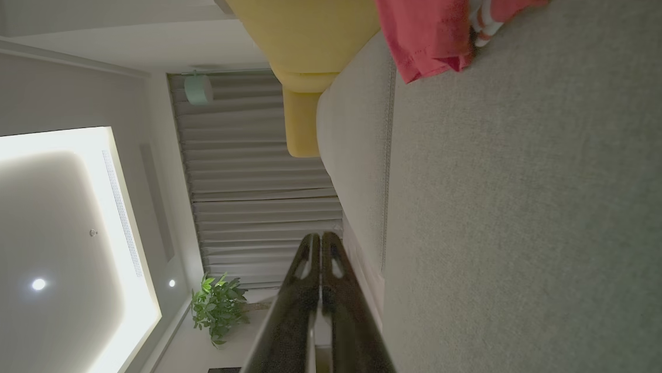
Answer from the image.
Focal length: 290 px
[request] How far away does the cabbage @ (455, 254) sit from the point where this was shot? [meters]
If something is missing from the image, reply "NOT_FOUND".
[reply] NOT_FOUND
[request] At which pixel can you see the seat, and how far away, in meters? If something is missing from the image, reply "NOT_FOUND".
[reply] (528, 220), 0.148 metres
